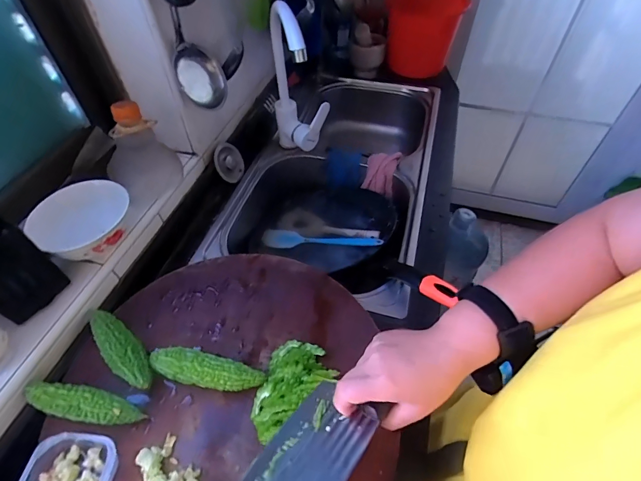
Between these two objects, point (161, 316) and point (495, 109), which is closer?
point (161, 316)

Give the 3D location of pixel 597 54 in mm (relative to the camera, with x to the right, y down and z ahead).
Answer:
(836, -561, 1082)

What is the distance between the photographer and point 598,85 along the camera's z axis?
3.750 feet

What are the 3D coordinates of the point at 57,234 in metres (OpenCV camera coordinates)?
(-0.388, -0.009, 0.528)

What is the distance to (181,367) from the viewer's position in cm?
44.0

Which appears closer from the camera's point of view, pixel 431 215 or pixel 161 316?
pixel 161 316

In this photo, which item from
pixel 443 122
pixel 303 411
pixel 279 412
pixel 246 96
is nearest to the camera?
pixel 303 411

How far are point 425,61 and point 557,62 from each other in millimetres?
414

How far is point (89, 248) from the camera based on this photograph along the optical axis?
1.634 feet

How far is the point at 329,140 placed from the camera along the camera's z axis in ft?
3.527

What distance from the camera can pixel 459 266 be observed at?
121.0 centimetres

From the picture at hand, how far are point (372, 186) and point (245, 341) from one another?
472 mm

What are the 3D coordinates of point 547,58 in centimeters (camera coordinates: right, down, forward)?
(70.8, -56.9, 111.9)

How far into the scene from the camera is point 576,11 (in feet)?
3.265

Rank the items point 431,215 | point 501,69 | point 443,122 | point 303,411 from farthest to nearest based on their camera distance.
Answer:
1. point 431,215
2. point 443,122
3. point 501,69
4. point 303,411

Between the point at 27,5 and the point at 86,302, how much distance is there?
0.435 metres

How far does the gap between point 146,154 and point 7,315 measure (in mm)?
304

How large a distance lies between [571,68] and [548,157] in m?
0.355

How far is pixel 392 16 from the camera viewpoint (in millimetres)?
906

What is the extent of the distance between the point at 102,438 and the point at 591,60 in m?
1.495

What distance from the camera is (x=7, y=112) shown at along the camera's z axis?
24.33 inches

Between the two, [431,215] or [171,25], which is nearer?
[171,25]

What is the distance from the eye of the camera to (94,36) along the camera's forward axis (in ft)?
1.869
